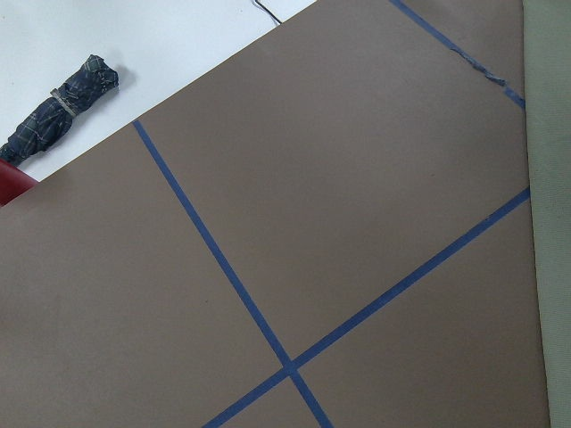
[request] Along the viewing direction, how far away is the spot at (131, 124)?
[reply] About 58.0 cm
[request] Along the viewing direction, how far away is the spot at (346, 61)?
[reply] About 56.1 cm
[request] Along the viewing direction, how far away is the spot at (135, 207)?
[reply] About 53.1 cm
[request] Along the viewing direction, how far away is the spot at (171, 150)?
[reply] About 55.6 cm
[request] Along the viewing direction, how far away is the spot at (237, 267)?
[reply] About 48.0 cm
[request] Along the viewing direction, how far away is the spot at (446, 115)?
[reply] About 50.6 cm
